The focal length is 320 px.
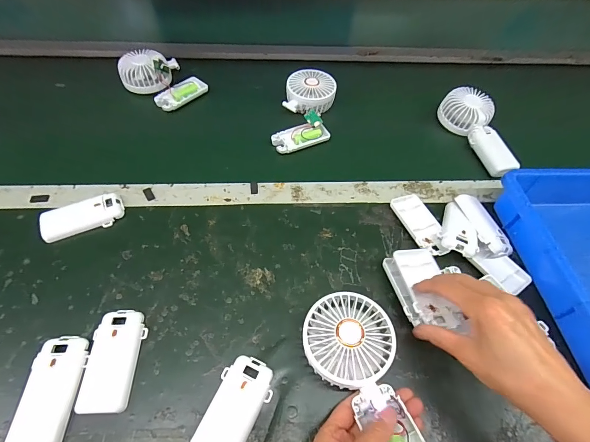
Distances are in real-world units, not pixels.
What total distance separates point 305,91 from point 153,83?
0.928 ft

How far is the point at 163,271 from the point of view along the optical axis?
14.85 inches

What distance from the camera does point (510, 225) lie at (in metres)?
0.42

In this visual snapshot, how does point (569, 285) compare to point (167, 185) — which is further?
point (167, 185)

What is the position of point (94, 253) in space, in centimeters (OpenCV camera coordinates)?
(-24.4, 4.0, 38.5)

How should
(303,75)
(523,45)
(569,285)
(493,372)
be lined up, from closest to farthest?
(493,372) < (569,285) < (303,75) < (523,45)

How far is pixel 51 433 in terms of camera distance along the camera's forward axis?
0.912ft

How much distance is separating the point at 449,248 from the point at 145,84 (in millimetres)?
580

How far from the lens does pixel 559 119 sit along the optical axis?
794 millimetres

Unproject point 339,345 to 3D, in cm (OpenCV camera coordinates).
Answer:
(4.2, 11.6, 29.5)

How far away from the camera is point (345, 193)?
461 mm

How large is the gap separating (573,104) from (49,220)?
1087 millimetres

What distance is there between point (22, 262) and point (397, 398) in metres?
0.44

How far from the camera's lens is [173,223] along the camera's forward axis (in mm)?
416

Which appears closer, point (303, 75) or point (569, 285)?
point (569, 285)

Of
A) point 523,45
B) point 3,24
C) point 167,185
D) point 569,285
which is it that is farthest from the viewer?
point 523,45

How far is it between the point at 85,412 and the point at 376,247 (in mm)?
351

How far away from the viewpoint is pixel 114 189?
444mm

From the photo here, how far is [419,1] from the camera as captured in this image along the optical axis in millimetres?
1332

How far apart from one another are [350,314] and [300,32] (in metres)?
1.10

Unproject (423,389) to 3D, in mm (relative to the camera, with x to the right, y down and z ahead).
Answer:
(129, 170, 319)

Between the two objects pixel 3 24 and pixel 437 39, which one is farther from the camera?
pixel 437 39

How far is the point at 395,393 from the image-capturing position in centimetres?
28.8
